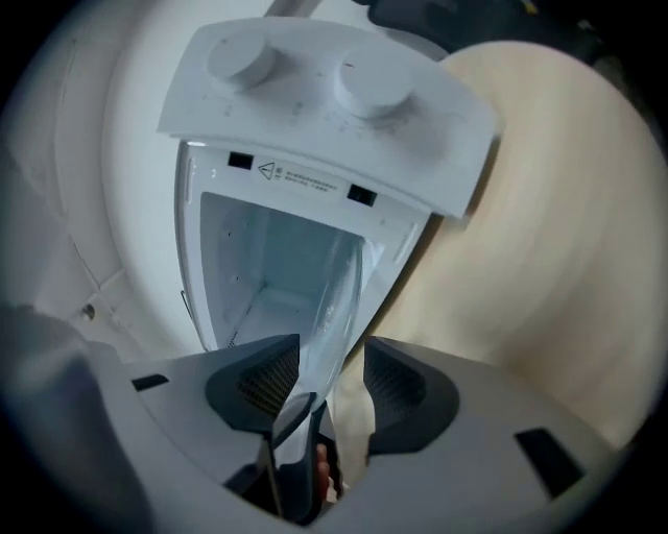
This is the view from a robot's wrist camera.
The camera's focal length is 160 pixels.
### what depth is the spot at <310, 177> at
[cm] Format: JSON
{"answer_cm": 11.1}

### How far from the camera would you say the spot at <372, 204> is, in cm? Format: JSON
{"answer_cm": 12.1}

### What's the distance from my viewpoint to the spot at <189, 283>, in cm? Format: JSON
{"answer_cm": 15.3}

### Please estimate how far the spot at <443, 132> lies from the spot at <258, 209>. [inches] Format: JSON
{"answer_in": 12.2}

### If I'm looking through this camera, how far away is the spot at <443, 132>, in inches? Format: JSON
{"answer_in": 2.8}

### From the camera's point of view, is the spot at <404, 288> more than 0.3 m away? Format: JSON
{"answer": false}

